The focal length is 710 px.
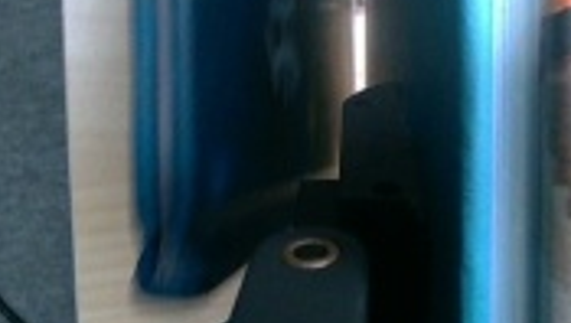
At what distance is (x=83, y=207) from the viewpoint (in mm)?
344

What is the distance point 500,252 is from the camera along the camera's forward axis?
60mm

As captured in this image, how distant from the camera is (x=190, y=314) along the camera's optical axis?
355 millimetres

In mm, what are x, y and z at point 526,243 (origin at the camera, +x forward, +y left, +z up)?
(59, -21, -7)

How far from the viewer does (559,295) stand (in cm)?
5.9

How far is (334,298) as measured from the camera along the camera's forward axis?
0.068m

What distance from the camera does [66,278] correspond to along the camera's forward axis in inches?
38.12

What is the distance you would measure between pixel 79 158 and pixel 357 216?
0.923 ft

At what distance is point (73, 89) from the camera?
343mm

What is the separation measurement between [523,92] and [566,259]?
0.58 inches

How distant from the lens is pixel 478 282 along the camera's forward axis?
0.200ft

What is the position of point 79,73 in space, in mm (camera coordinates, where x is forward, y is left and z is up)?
(343, 95, 41)

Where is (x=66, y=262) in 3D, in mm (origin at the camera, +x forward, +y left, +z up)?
(968, 280, -131)

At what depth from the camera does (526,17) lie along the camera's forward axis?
0.189 feet

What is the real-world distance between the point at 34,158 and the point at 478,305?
958 mm
